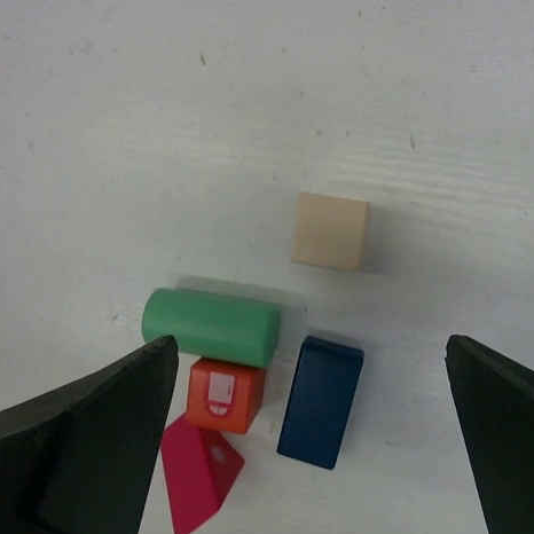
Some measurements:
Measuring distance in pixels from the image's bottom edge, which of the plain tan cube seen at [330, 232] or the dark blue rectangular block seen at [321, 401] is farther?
The plain tan cube.

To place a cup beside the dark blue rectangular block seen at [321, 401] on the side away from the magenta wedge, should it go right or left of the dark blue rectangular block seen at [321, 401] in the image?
Right.

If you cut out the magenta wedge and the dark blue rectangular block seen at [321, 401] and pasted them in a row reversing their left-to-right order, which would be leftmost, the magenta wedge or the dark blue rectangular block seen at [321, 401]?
The dark blue rectangular block.

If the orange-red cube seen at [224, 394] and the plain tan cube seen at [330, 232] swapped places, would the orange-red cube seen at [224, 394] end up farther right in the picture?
Yes.

